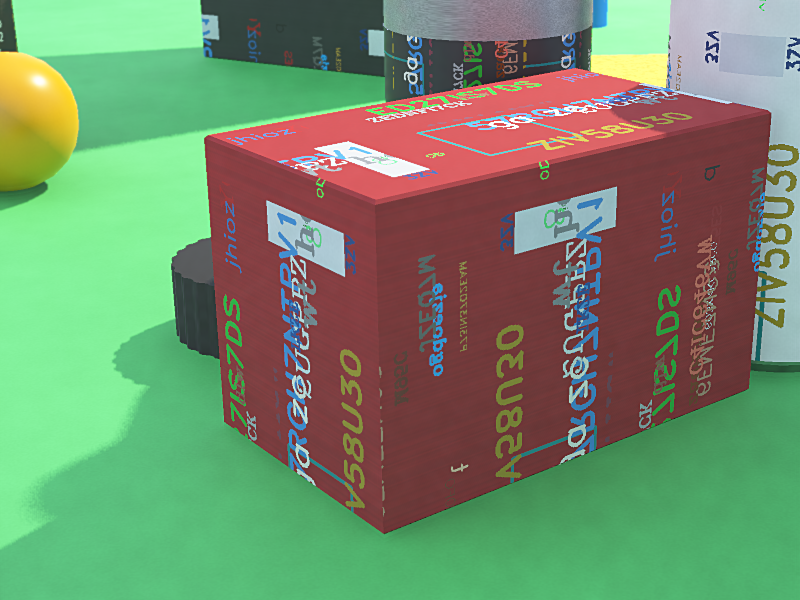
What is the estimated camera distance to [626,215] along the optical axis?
32.5cm

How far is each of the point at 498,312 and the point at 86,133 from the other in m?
0.408

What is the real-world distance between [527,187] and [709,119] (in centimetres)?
6.4

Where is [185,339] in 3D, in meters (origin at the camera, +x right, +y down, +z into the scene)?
(-0.066, 0.012, 0.413)

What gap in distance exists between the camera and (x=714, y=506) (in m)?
0.317

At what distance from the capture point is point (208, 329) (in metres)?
0.402

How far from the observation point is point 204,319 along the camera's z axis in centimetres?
40.1

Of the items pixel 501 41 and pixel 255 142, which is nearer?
pixel 255 142

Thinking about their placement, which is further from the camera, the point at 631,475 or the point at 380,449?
the point at 631,475

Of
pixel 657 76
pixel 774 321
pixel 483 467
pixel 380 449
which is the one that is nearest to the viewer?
pixel 380 449

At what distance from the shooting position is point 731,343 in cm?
36.4

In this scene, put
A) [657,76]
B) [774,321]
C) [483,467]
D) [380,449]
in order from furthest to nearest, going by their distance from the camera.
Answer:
1. [657,76]
2. [774,321]
3. [483,467]
4. [380,449]

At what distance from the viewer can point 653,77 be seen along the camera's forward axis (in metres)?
0.631

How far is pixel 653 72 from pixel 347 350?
1.262 feet

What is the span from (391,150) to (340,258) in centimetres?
3.5

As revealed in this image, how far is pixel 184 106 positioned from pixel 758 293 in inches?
16.37

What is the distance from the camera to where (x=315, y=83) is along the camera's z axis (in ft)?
2.512

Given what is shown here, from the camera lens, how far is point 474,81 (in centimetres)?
40.3

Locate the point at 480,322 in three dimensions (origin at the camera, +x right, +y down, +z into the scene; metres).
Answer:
(0.018, 0.005, 0.306)

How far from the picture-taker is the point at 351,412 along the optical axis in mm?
305

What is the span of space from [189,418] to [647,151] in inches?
5.55

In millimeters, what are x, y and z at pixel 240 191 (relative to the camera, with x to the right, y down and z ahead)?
(-38, -26, 324)

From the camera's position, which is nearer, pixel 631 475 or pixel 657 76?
pixel 631 475
